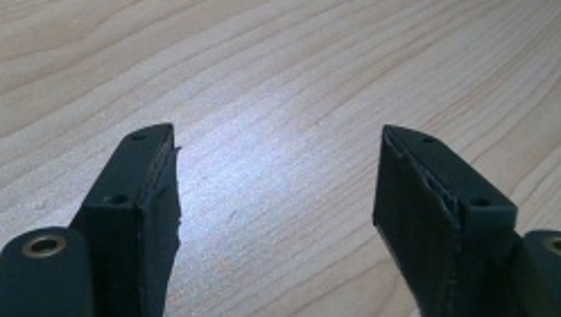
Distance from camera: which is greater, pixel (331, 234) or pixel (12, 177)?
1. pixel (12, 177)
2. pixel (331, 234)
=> 2
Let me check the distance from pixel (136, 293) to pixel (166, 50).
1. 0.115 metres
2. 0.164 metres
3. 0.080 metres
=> 1
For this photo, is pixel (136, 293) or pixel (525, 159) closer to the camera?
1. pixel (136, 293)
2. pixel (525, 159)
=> 1
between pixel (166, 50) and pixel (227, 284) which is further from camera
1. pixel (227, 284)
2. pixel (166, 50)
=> 2
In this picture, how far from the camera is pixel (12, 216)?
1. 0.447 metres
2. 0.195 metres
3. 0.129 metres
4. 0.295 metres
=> 3
